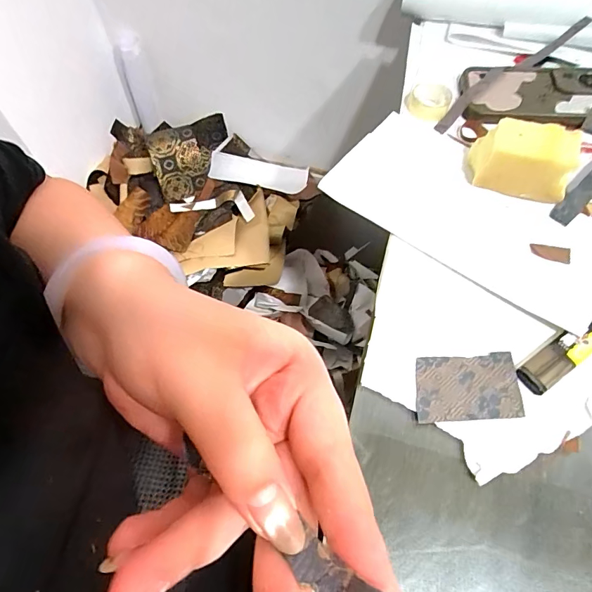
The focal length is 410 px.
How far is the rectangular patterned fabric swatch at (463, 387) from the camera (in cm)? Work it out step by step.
Edge pixels: (416, 393), (519, 386)
True size ≈ 7.4 cm
Size in the image = √((519 - 416)² + (393 - 386)²) = 103 px
Depth = focal length · true size / size in the image = 410 · 7.4 / 103 = 29.5 cm
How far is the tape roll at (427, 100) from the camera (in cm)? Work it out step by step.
Edge pixels: (403, 100), (452, 100)
True size ≈ 5.0 cm
Size in the image = 452 - 403 = 49 px
Depth = focal length · true size / size in the image = 410 · 5.0 / 49 = 41.8 cm
